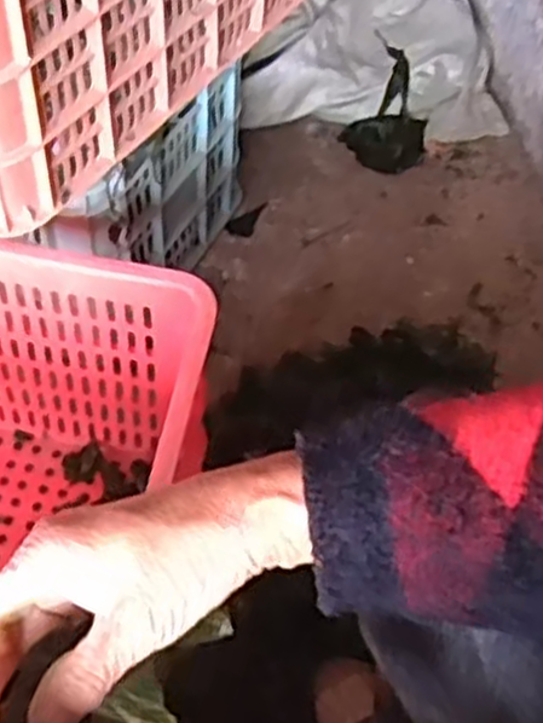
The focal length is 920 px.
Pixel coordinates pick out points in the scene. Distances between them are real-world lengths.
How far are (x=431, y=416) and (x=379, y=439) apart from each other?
28 mm

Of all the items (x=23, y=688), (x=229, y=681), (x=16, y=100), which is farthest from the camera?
(x=229, y=681)

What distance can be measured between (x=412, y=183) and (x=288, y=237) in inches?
7.25

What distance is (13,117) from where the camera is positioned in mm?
672

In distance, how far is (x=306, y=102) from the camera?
1200 millimetres

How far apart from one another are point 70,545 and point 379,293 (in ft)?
2.490

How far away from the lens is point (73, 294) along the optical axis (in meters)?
0.768

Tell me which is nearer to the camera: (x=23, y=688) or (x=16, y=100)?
(x=23, y=688)

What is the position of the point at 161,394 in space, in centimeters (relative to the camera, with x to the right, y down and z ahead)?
(-10.2, 2.9, 85.4)

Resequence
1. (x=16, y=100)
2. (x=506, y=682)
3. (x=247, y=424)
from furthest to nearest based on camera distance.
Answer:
(x=247, y=424), (x=16, y=100), (x=506, y=682)

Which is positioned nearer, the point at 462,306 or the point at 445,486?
the point at 445,486

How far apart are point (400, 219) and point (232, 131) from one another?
0.246m

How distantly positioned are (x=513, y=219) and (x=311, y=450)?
83.1 centimetres

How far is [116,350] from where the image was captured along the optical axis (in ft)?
2.680

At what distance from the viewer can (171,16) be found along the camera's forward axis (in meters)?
0.786

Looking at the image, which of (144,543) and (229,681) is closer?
(144,543)

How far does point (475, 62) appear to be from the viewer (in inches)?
49.27

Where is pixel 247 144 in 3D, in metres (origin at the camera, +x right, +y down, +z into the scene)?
(-0.032, -0.294, 1.225)

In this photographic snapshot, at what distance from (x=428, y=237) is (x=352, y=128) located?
8.33 inches

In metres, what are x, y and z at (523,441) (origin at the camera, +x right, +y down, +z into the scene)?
(0.097, 0.030, 0.380)

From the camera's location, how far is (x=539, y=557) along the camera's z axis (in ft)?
1.232

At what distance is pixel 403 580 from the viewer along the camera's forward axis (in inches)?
15.32

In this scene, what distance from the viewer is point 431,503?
378 millimetres
